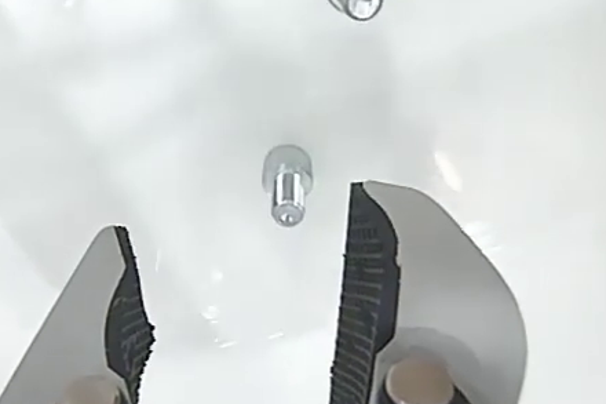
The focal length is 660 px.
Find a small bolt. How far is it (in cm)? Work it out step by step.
Position in the image: (288, 178)
Endpoints: (287, 145), (287, 226)
Size in pixels = 226 - 145 = 81 px
True size ~ 2.0 cm
Distance = focal length * true size / size in pixels = 660 * 2.0 / 81 = 16.3 cm
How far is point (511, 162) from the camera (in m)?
0.169
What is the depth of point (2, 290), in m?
0.192
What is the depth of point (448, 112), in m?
0.160
